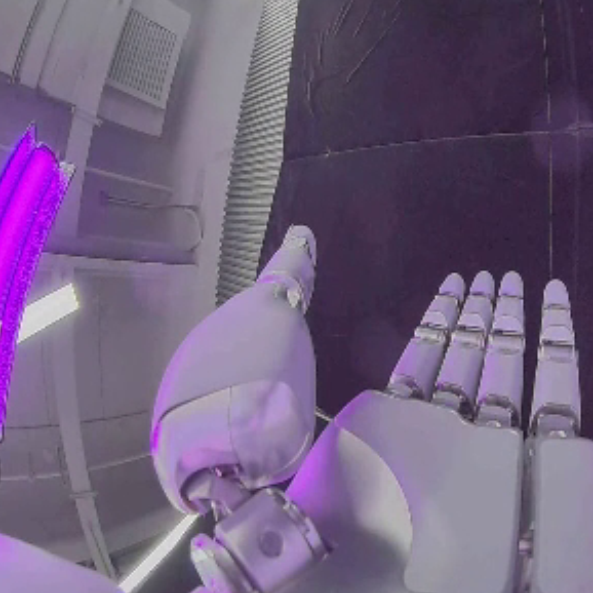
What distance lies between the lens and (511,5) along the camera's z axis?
434 mm

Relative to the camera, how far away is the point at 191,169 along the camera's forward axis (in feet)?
5.147

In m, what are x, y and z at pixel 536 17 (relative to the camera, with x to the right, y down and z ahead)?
(0.620, -0.605, 0.394)

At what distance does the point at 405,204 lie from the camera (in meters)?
0.744

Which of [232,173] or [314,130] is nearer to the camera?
[314,130]

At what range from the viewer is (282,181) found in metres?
1.102

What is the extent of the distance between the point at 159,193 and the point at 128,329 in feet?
2.243

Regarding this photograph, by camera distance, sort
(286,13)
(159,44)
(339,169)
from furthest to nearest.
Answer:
(159,44) → (286,13) → (339,169)

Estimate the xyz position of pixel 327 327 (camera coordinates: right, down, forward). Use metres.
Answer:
(0.103, 0.084, 0.961)

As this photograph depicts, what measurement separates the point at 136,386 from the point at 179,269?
635 mm

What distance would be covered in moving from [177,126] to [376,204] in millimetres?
1460

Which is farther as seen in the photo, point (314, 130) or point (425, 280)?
point (314, 130)

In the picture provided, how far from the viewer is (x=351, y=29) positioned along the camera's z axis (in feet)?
2.730

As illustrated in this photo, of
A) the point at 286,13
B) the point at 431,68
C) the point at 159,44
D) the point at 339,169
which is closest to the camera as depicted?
the point at 431,68

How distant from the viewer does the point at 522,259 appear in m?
0.539

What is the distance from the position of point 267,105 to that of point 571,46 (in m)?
1.202

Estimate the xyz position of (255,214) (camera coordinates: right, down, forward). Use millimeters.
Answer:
(-187, -283, 1227)

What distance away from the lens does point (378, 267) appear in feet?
2.669

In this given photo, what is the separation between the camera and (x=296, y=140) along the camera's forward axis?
1041 mm

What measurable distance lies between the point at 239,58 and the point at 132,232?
105.6 cm

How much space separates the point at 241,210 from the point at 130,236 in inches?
33.82

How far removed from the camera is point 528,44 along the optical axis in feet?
1.408

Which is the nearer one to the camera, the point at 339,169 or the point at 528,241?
the point at 528,241
